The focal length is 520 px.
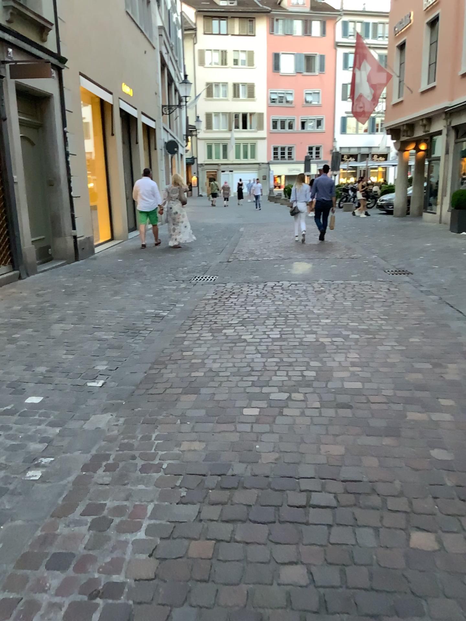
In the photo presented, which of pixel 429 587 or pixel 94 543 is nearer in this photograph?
pixel 429 587

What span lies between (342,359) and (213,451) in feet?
5.27

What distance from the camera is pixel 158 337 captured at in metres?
4.56

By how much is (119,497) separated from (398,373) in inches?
83.6

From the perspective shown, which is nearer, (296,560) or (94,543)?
(296,560)

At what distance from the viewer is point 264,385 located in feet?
11.2

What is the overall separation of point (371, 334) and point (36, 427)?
2780 millimetres

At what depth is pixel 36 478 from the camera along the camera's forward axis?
2416 millimetres

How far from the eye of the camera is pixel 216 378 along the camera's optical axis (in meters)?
3.58

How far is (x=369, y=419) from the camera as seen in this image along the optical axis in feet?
9.40

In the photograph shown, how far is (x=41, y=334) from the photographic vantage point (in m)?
4.59

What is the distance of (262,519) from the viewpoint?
2033mm

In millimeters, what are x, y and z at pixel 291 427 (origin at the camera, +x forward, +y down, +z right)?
(2805, 669, 321)

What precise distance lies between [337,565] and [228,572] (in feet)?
1.23

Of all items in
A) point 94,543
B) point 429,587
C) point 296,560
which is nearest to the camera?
point 429,587

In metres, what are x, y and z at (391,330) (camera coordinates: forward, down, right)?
(4.56, 0.23, 1.40)

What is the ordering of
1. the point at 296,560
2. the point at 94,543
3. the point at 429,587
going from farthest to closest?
the point at 94,543 > the point at 296,560 > the point at 429,587

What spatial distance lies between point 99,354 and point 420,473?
105 inches

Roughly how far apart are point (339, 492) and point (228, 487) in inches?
18.8

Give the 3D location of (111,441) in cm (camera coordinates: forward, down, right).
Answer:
(273, 73, -64)

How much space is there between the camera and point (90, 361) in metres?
3.98

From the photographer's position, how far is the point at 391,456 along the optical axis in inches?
97.5
